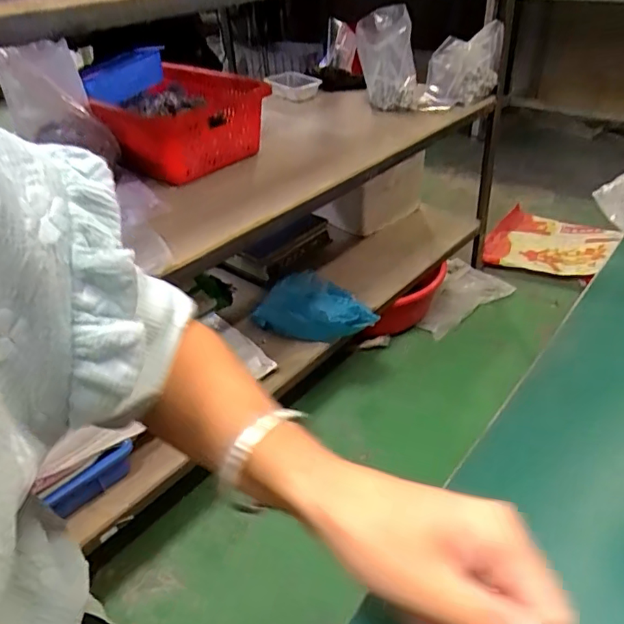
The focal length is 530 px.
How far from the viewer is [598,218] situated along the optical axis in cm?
177.6

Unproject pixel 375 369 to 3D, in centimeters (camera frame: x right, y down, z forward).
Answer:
(17.3, 15.8, 145.9)

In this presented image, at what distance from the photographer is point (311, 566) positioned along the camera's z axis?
1006mm

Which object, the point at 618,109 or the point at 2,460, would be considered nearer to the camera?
the point at 2,460

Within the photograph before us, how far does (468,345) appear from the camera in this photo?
1.422 m

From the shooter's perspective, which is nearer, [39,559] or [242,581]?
[39,559]

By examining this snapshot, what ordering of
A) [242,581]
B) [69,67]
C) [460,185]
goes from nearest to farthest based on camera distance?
1. [242,581]
2. [69,67]
3. [460,185]

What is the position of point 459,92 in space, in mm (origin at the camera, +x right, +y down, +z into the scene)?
(351, -524, 1273)

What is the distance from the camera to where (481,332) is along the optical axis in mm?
1477

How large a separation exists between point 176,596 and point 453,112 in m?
1.221

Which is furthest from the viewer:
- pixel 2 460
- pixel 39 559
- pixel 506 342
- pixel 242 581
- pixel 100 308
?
pixel 506 342

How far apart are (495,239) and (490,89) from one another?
664 millimetres

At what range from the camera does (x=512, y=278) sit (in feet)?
5.506

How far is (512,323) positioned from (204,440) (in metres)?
1.300

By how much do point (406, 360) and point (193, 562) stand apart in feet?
2.328

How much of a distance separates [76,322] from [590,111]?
2433 millimetres

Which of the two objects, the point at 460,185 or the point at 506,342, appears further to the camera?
the point at 460,185

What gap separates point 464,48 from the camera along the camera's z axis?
128.7 centimetres

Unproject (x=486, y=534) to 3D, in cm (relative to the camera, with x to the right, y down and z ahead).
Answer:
(6.8, 8.7, 20.9)

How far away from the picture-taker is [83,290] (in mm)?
239

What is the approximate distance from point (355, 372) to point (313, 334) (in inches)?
11.61

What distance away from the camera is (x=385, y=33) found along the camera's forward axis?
1.388m

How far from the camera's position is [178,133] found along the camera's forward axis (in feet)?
3.498
